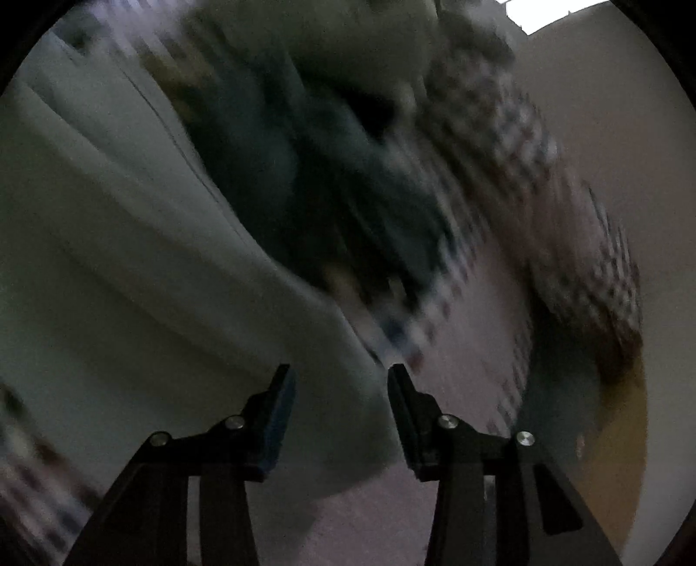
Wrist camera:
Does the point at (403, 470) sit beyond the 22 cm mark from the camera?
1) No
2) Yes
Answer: 2
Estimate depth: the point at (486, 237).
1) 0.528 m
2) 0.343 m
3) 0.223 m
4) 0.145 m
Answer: 1
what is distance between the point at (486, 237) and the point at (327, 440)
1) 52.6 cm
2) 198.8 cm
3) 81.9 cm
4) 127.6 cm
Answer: 1
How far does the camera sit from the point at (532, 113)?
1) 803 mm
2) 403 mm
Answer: 2
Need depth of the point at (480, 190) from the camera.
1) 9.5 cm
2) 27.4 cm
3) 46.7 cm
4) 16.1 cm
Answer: 3
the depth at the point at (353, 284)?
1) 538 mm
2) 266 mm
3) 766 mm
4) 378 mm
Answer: 2
